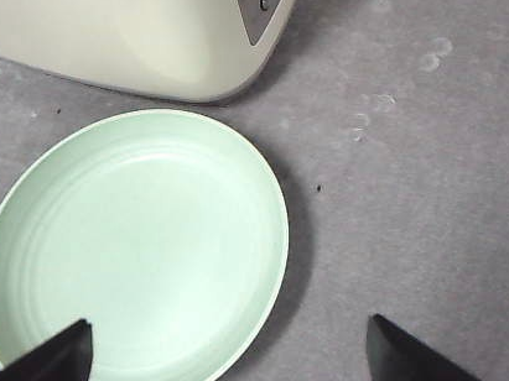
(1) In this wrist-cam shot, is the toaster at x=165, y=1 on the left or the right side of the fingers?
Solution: left
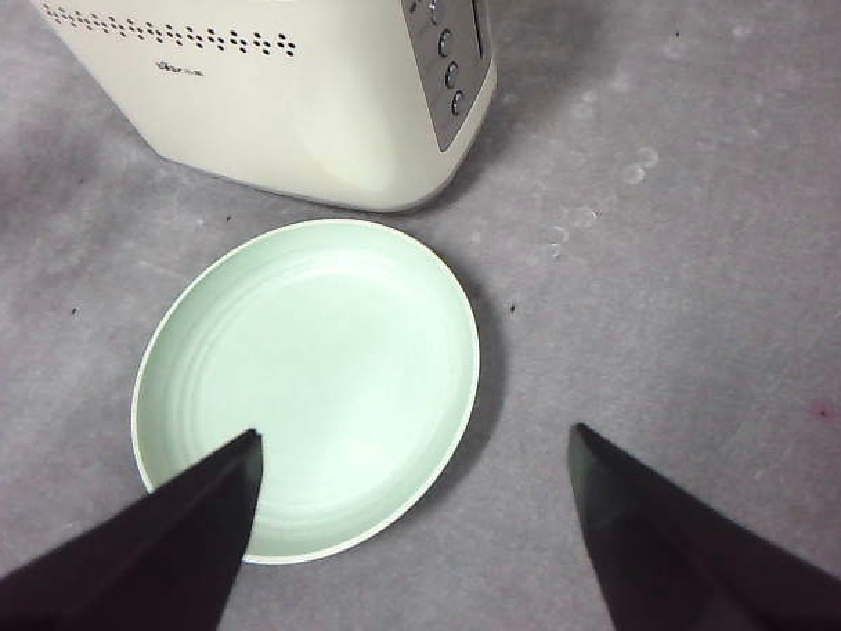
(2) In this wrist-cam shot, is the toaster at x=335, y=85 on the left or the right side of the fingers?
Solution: left
